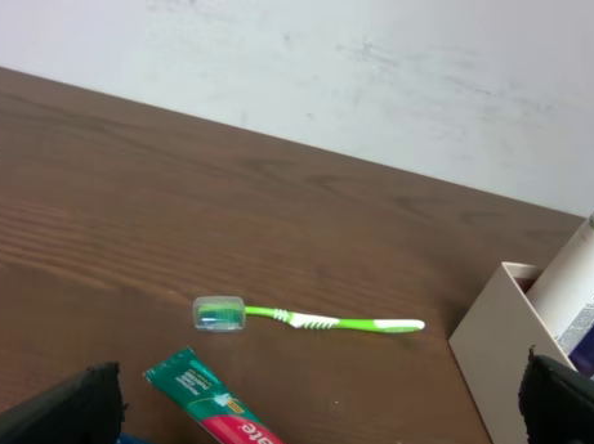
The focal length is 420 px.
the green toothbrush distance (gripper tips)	22.3cm.
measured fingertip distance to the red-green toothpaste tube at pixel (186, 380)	18.7cm.
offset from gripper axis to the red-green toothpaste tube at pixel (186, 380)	Left 7.8cm / down 12.1cm.
